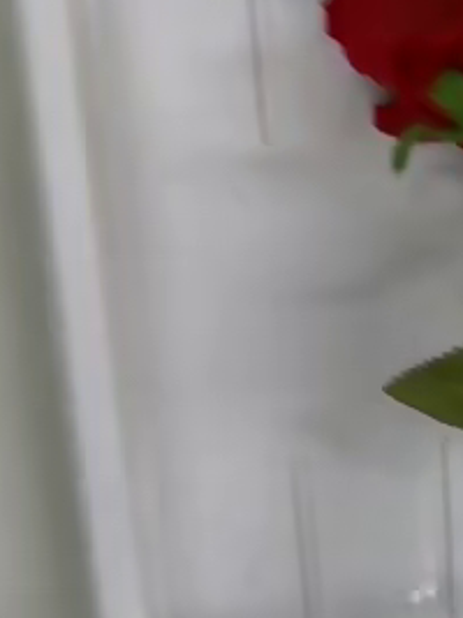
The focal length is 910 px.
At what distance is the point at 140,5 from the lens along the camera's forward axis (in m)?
0.28

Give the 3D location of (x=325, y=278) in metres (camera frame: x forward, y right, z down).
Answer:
(0.301, 0.030, -0.010)

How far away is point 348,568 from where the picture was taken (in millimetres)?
314

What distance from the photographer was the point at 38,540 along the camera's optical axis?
0.31m

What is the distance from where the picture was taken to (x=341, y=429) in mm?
308

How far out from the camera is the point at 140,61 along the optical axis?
0.942 ft

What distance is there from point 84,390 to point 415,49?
0.13m

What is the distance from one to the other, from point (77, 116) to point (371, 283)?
11.1 centimetres

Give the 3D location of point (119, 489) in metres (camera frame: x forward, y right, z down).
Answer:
(0.273, -0.034, 0.055)

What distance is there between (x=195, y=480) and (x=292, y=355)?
5.4cm

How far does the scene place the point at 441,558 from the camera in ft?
1.04

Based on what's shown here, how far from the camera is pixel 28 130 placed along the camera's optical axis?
0.960 ft

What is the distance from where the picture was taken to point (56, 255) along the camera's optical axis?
261 millimetres

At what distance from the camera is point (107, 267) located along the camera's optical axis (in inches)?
11.54

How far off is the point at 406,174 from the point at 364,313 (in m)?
0.05

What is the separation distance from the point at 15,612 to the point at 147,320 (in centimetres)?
11.5

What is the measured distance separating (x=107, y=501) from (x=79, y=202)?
3.54 inches

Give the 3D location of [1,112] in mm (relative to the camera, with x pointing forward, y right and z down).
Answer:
(291, -74, -63)
